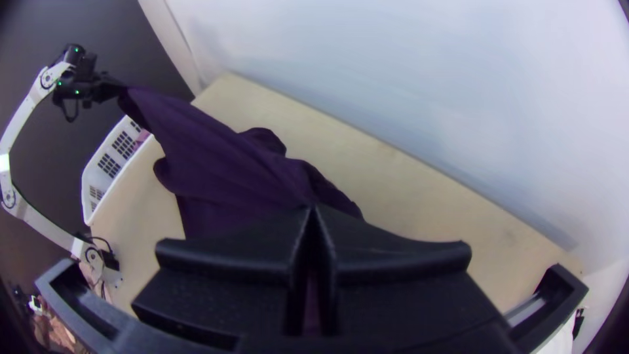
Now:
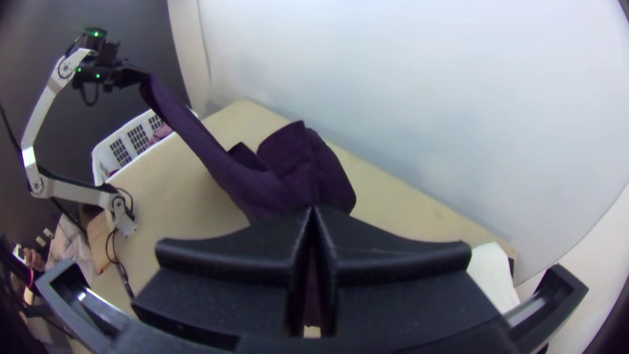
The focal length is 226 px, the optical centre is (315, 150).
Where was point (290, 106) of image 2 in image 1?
[281, 75]
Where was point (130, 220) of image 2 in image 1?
[113, 270]
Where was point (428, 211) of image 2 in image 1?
[497, 232]
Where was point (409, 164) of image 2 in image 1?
[470, 154]
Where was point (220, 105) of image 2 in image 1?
[207, 83]
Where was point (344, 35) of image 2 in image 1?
out of view
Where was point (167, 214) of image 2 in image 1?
[146, 259]
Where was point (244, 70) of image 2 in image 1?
[217, 37]
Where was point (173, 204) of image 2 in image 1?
[150, 246]
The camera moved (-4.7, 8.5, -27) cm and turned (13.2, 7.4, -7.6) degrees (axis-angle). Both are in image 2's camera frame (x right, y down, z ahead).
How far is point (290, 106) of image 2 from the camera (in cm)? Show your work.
In image 1: (281, 75)
Lens distortion: small
Without the rotation = (281, 75) rotated by (-13.2, -7.4, 7.6) degrees = (260, 123)
Disparity in x = 260 - 290 = -30 px
Pixels from centre = 260 - 315 = -55 px
Depth = (focal length * move right - pixels from centre * move ahead) / disparity = (226 * (-4.7) - (-55) * (-27)) / (-30) = (-1062.2 - 1485) / (-30) = -2547.2 / (-30) = 84.9 cm
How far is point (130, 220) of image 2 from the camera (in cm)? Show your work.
In image 1: (113, 270)
Lens distortion: too large to triangulate
Depth by eye ≈ 45.2 cm
